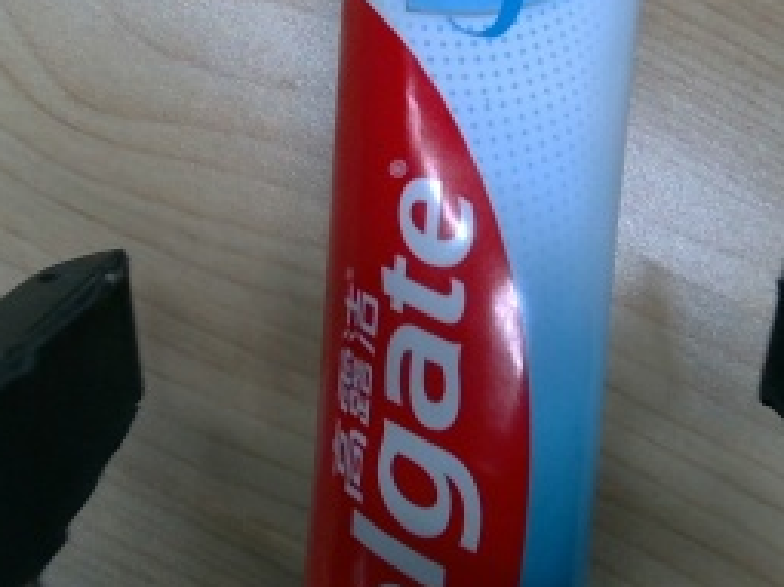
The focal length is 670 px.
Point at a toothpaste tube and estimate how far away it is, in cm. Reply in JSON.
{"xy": [462, 268], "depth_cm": 8.3}
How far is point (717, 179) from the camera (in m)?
0.115
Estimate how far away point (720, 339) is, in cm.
11.4
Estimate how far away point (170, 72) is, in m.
0.115
